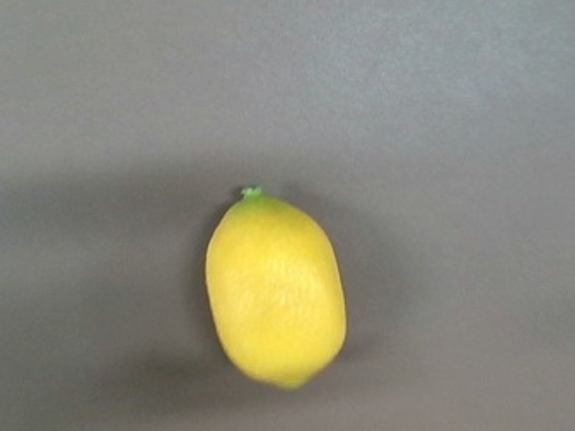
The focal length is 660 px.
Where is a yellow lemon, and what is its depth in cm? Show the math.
Position in the image: (278, 288)
Edge pixels: (254, 188), (294, 388)
Apparent size = √((294 − 254)² + (388 − 188)²) = 204 px
True size ≈ 9.3 cm
Distance from the camera = focal length × true size ÷ apparent size = 660 × 9.3 ÷ 204 = 30.1 cm
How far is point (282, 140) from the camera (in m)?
0.310
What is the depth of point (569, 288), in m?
0.335
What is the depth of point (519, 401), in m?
0.350
